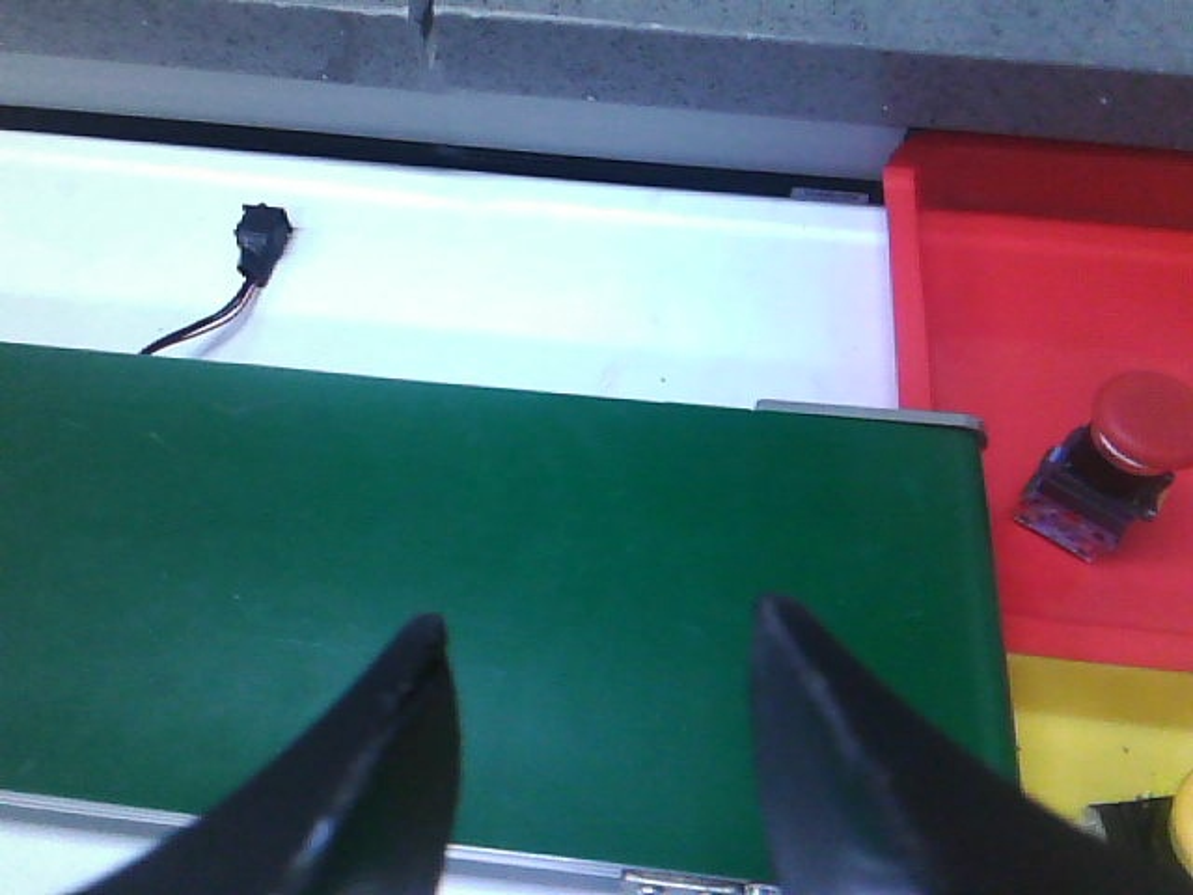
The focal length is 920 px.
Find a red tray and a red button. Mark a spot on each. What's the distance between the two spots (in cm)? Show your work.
Red tray: pixel (1041, 256), depth ≈ 44.7 cm
Red button: pixel (1141, 409), depth ≈ 31.1 cm
Gap across the image ≈ 8.3 cm
Depth gap = 44.7 - 31.1 = 13.6 cm
Distance = √(gap across the image² + depth gap²) = √(8.3² + 13.6²) = 15.9 cm
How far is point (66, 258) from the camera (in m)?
0.444
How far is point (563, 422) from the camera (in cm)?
31.6
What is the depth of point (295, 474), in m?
0.307
